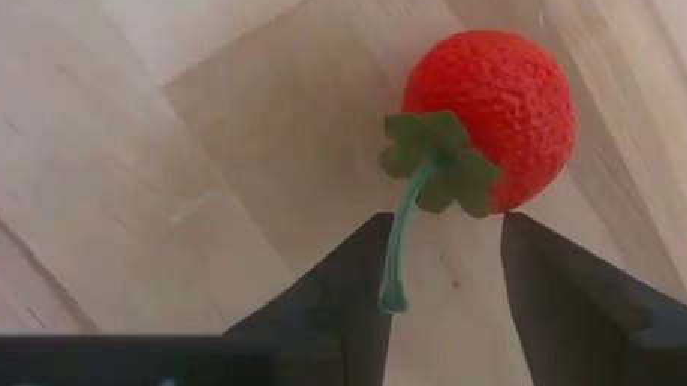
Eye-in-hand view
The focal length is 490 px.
Distance between end-effector fingertips and the red strawberry seen at (496, 111)? 3.0 centimeters
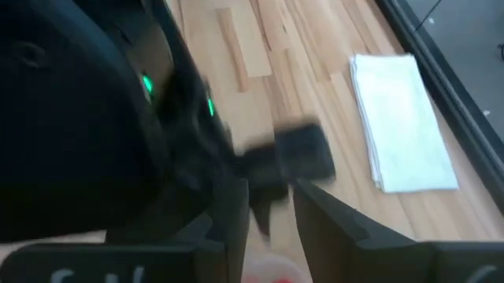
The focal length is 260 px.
Distance between end-effector fingertips and the white folded cloth seen at (402, 118)? 36.9 centimeters
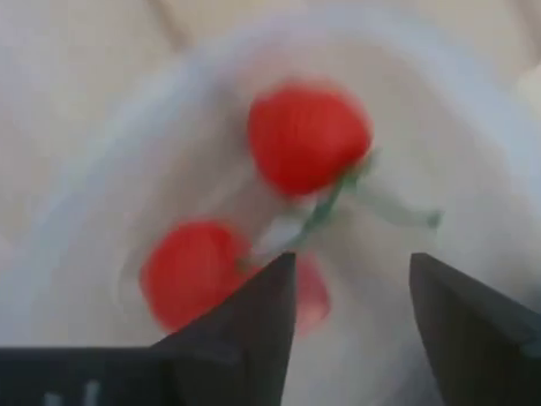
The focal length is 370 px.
Distance between end-effector fingertips and the tupperware seen at (511, 141)? 11.5 centimeters
